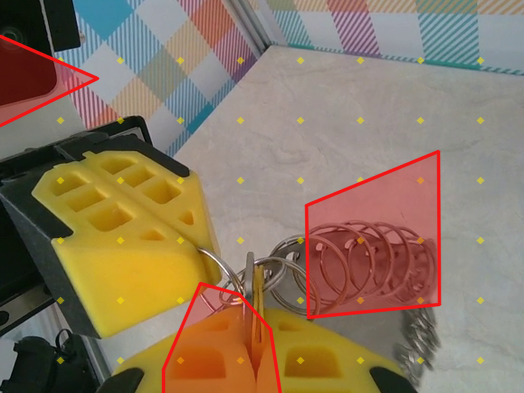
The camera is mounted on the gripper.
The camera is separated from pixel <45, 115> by 13.4 cm.
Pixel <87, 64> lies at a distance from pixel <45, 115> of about 64.3 cm.
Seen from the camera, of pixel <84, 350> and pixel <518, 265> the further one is pixel <84, 350>.
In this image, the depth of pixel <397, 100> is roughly 57.8 cm.
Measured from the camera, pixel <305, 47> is 80.7 cm away.
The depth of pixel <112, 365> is 56.7 cm.
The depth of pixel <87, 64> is 67.7 cm.
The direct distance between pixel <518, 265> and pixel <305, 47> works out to 61.6 cm.
